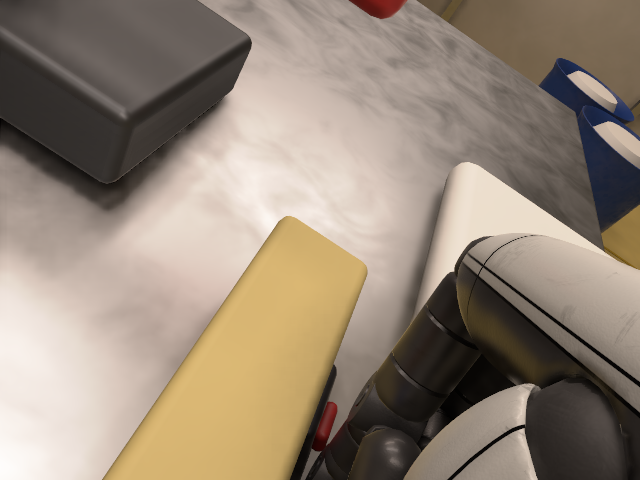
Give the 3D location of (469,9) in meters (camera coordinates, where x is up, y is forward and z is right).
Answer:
(1.424, 3.312, 0.924)

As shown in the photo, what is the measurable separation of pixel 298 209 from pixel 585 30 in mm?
3472

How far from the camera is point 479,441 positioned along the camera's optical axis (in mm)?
99

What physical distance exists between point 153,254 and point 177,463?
14.1 cm

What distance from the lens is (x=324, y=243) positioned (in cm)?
25.1

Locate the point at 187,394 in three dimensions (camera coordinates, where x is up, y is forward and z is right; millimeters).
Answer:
(-49, 169, -42)

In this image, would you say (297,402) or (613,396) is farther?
(297,402)

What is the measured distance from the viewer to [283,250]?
0.234 metres

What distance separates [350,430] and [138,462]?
0.075 meters

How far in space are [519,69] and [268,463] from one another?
3.681 meters

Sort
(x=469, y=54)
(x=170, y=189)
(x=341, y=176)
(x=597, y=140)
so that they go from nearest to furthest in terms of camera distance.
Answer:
(x=170, y=189) → (x=341, y=176) → (x=469, y=54) → (x=597, y=140)

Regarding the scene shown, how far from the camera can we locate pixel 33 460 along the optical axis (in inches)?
7.52

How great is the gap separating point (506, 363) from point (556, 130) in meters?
0.716

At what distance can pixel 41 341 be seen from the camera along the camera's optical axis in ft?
0.720

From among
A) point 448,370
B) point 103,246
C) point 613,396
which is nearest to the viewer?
point 613,396

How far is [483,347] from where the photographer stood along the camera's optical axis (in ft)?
0.463

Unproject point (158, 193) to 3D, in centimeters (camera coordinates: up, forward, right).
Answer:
(2.6, 30.5, -9.2)

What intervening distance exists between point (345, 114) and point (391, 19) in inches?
12.43

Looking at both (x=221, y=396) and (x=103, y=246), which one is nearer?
(x=221, y=396)

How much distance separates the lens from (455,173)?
45.1cm

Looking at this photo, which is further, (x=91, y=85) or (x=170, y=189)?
(x=170, y=189)

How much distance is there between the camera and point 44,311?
228 mm

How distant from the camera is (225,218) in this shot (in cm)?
31.8
